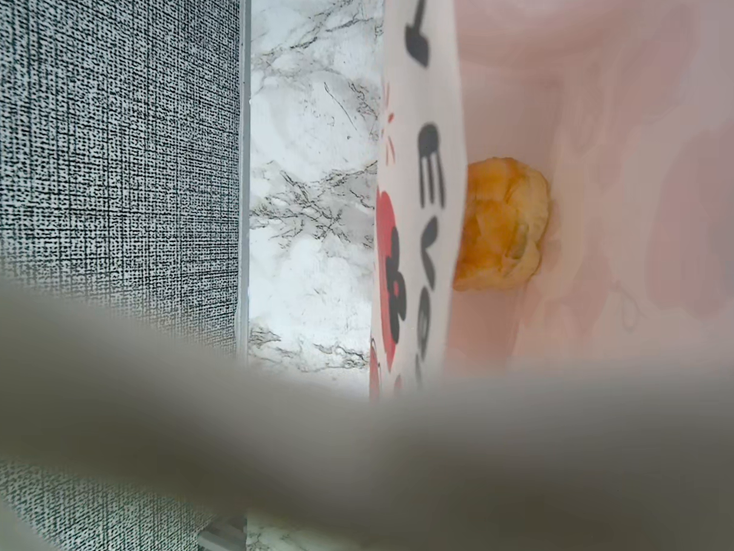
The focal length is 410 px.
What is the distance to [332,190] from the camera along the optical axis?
35.8cm

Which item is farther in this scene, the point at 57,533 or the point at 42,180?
the point at 57,533

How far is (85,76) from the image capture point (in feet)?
1.114

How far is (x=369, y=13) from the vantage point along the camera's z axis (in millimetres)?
326

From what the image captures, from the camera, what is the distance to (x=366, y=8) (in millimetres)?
326

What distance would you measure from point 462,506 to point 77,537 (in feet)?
1.360

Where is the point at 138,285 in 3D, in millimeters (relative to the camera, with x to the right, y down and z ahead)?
(-210, 8, 397)

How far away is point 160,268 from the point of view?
41.4cm

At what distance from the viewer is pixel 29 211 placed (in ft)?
1.051

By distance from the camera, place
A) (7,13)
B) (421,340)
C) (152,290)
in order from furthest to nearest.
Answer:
1. (152,290)
2. (7,13)
3. (421,340)

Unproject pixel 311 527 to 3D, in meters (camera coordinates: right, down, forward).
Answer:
(-0.014, 0.060, 0.107)

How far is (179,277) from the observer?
1.418 feet

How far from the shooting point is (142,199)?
1.281ft

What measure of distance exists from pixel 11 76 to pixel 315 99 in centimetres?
21.0

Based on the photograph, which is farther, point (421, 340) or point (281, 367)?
point (281, 367)

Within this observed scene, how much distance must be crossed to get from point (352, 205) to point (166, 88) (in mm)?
213

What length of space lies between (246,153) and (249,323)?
6.23 inches

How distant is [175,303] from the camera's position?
0.432 metres

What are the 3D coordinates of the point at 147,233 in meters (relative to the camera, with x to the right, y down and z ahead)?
(-0.203, -0.038, 0.398)

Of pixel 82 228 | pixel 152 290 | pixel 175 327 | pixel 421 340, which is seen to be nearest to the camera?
pixel 421 340

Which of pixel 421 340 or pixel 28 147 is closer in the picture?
pixel 421 340

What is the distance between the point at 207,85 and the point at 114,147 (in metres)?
0.117

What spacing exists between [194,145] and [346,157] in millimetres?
179
